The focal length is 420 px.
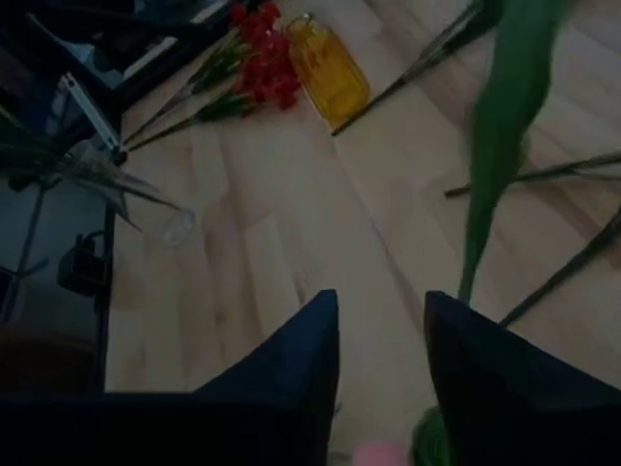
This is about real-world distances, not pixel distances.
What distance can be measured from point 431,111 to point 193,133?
383 mm

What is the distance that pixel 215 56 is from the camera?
69.3 centimetres

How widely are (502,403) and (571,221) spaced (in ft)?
0.919

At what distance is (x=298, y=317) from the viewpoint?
87mm

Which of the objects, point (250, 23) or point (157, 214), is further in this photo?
point (250, 23)

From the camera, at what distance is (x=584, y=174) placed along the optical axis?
30.3cm

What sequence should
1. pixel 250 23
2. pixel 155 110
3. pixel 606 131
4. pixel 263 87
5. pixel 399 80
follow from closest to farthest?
pixel 606 131, pixel 399 80, pixel 263 87, pixel 250 23, pixel 155 110

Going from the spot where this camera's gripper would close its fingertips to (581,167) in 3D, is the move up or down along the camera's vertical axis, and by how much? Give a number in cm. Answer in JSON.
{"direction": "up", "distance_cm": 7.0}

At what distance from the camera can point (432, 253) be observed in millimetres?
339

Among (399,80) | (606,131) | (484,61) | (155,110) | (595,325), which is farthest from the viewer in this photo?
(155,110)

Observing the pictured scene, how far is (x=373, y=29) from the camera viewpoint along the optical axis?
550 mm

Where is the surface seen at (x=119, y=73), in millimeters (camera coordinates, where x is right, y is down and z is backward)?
(-396, -333, -908)

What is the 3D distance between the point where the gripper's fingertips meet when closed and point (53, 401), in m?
0.082

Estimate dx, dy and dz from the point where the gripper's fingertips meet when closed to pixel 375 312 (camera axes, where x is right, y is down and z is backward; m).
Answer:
(0.034, 0.045, -0.231)

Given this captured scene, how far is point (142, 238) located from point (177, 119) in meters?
0.233

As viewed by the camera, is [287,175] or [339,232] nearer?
[339,232]

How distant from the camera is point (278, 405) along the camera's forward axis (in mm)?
51

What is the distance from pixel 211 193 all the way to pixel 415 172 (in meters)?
0.274

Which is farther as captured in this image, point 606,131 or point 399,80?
point 399,80

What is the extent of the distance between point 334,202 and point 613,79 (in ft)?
0.875

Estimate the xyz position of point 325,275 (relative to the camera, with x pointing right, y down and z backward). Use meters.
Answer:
(0.014, 0.038, -0.384)

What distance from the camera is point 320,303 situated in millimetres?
94

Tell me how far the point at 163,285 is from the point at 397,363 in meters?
0.305

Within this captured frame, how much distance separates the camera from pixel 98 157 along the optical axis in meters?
0.467

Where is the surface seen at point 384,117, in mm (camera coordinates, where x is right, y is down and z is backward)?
(81, -126, -452)

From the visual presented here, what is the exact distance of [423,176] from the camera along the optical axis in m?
0.383

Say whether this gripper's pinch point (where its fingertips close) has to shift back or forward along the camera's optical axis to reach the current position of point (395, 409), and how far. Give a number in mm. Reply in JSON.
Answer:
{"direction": "forward", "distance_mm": 184}
